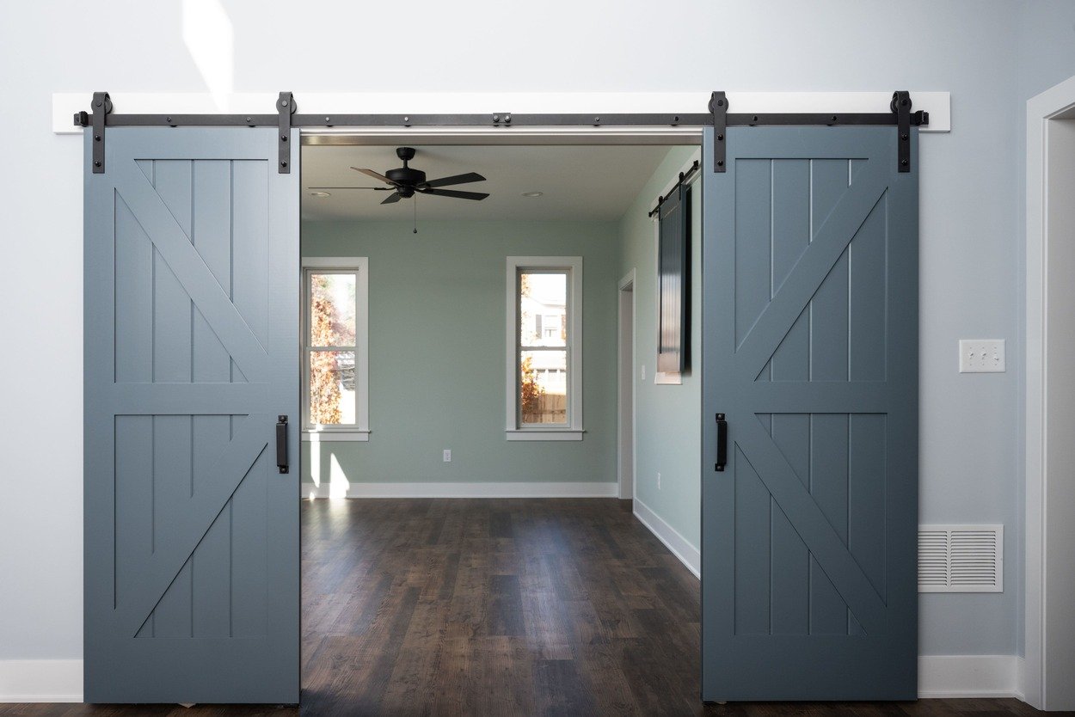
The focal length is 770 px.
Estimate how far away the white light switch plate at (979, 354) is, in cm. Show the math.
Opposite edges: (958, 356), (1004, 356)
Real span ~ 16.5 cm
Span in pixels = 1004 - 958 = 46 px
Depth = focal length * real span / span in pixels = 770 * 16.5 / 46 = 276.2 cm
